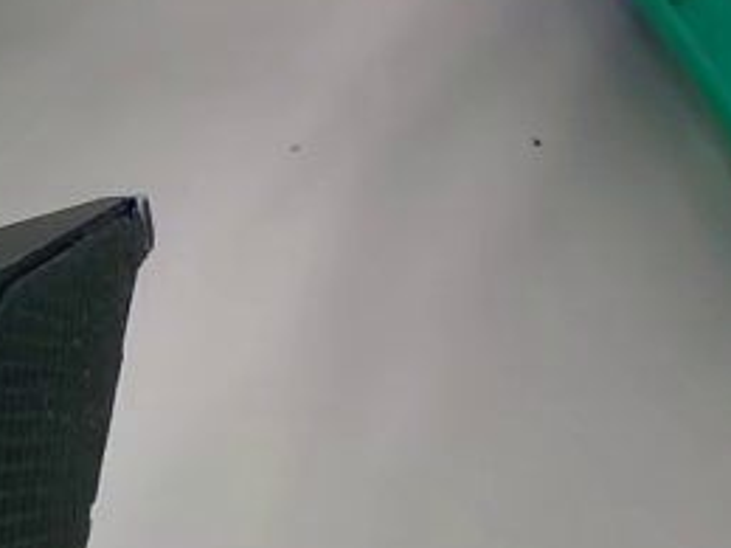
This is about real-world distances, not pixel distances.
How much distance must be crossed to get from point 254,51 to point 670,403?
14.1cm

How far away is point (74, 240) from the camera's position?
8.7 centimetres

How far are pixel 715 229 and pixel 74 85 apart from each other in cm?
16.3

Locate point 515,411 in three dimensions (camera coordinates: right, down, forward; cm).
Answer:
(3.1, 2.8, 23.5)

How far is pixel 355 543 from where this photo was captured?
8.70 inches

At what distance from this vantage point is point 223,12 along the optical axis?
0.304 meters

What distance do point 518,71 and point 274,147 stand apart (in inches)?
2.67

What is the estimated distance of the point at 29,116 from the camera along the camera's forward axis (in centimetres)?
28.1

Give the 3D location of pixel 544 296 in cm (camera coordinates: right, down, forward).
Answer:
(4.0, 0.5, 25.0)

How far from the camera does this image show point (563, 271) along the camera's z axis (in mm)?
254

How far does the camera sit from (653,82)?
286 millimetres

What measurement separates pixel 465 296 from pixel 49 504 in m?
0.173

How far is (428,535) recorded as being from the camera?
0.222 m

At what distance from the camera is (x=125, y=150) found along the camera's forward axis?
0.275 m

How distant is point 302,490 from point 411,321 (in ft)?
0.144

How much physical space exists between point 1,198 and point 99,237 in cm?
18.9

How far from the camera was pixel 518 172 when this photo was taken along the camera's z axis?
27.0cm

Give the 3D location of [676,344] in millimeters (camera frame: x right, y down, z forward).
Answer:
(68, 15, 242)
